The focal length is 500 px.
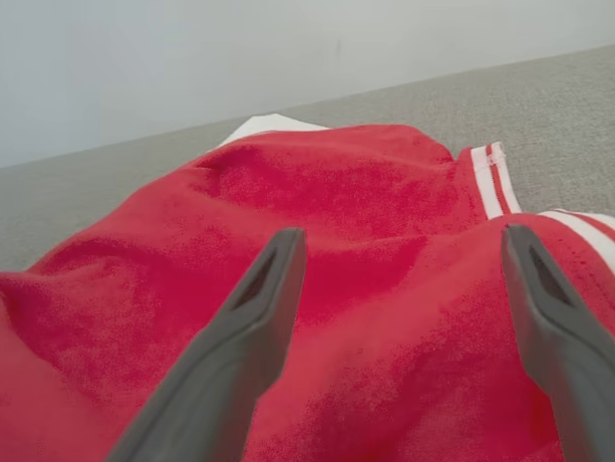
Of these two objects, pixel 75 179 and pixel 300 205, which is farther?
pixel 75 179

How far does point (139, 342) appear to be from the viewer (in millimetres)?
211

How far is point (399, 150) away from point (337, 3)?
1.147 feet

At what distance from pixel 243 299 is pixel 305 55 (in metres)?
0.523

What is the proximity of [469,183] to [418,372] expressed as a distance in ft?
0.389

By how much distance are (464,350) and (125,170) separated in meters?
0.326

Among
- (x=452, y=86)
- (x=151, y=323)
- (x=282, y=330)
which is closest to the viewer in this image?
(x=282, y=330)

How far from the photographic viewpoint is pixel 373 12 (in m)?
0.528

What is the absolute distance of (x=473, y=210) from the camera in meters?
0.217

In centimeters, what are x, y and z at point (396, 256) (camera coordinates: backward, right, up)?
(-19.8, 3.6, -1.1)

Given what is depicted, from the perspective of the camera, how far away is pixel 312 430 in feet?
0.453

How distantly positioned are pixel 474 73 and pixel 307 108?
0.456ft

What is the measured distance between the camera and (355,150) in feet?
0.791

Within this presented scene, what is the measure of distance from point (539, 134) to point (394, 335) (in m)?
0.177

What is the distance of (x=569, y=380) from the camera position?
6.7 cm

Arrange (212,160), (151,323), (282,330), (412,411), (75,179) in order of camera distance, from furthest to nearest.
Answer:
1. (75,179)
2. (212,160)
3. (151,323)
4. (412,411)
5. (282,330)

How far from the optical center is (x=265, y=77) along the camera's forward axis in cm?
60.1

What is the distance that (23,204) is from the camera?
405 mm

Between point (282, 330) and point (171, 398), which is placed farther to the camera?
point (282, 330)

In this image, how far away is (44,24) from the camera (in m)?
0.625

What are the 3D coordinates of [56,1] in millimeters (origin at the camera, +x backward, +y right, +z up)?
(-605, -269, 252)

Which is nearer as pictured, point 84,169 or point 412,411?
point 412,411

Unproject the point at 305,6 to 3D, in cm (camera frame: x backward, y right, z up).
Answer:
(-54.3, -0.1, 24.2)
